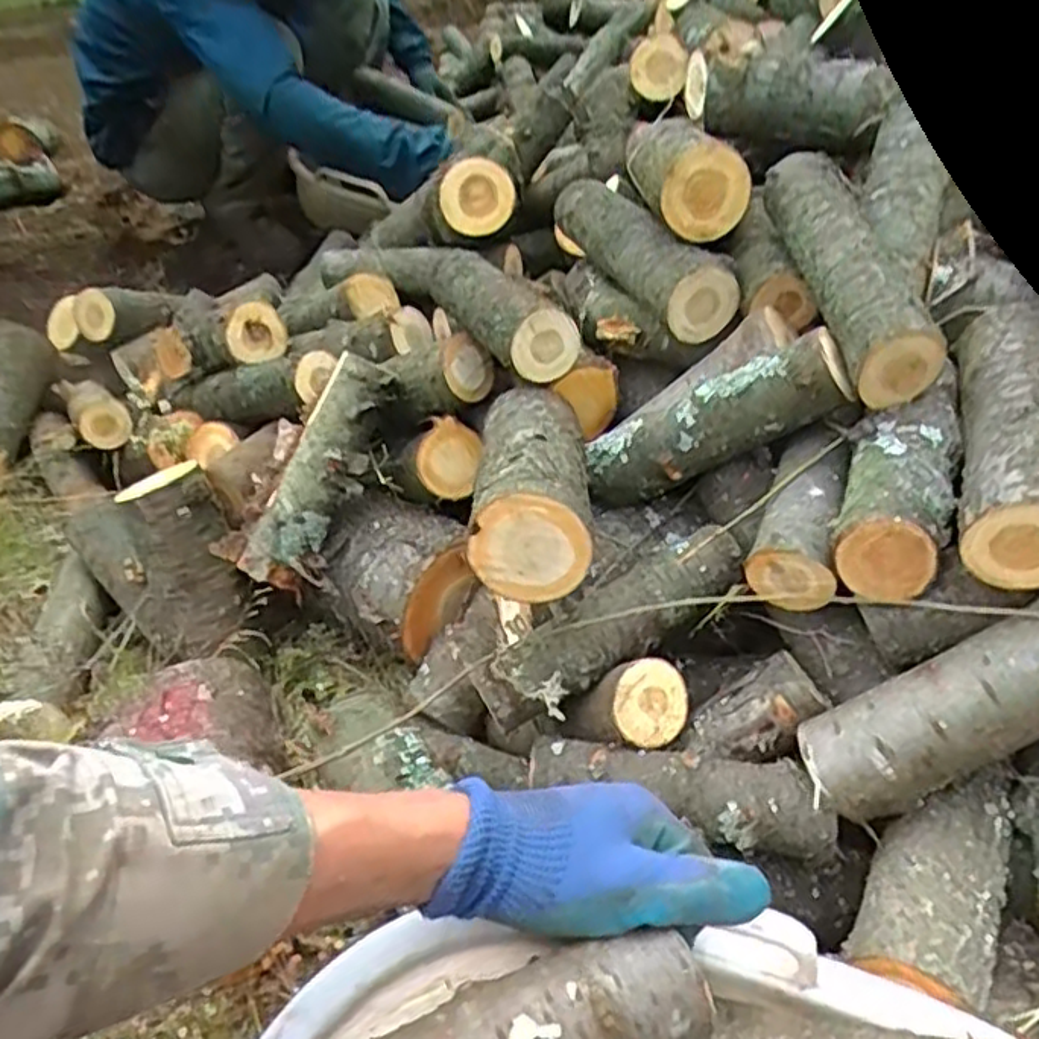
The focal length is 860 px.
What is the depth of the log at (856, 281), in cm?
62.4
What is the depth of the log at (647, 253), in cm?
77.1
